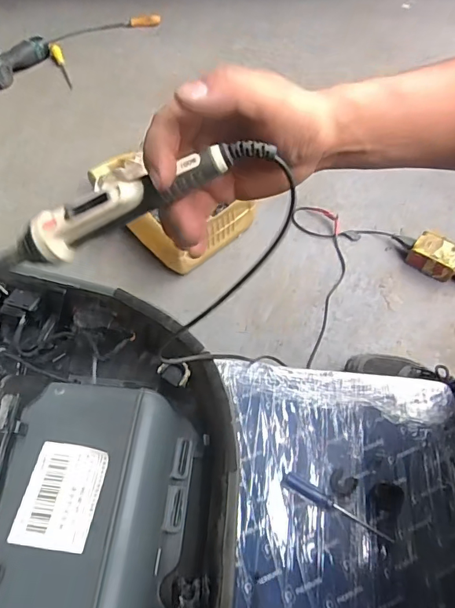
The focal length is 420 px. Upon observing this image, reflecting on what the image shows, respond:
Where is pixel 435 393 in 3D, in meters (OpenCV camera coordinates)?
(0.243, 0.104, 0.488)

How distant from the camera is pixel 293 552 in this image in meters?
0.40

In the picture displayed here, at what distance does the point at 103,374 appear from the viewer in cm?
48.0

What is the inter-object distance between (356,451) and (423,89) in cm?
34.3

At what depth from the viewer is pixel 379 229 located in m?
0.88

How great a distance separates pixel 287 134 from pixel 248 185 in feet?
0.19

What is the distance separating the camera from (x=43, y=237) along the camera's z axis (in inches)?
9.89

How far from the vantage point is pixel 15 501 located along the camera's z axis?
0.35 meters

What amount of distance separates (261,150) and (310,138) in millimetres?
41

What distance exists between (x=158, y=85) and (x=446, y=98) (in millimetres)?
1057

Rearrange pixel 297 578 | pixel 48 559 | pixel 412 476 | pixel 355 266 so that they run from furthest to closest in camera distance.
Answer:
pixel 355 266, pixel 412 476, pixel 297 578, pixel 48 559

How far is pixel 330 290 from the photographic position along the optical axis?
2.565 ft

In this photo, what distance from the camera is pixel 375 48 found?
55.95 inches

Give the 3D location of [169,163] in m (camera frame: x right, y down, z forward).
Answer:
(-0.031, -0.074, 0.228)

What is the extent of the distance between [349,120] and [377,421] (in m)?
0.33

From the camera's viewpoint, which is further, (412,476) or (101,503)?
(412,476)

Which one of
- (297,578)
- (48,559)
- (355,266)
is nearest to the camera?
(48,559)

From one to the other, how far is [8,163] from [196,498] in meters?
0.90

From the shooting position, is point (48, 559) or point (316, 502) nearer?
point (48, 559)

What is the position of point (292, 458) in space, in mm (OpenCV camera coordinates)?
(69, 164, 446)

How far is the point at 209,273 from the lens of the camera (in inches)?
31.44

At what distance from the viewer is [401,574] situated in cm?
39.1

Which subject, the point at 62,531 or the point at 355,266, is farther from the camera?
the point at 355,266
